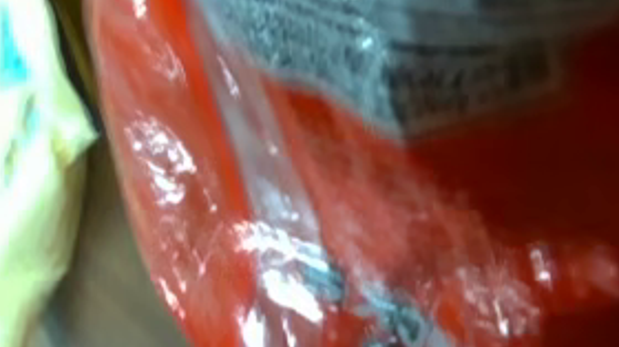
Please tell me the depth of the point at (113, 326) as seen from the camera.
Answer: 257 millimeters
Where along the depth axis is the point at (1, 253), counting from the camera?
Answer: 247 millimeters
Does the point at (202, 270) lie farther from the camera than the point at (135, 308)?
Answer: No
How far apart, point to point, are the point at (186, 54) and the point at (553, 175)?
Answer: 49 millimeters
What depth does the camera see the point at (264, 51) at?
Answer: 75 millimeters
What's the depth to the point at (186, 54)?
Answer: 94 millimeters
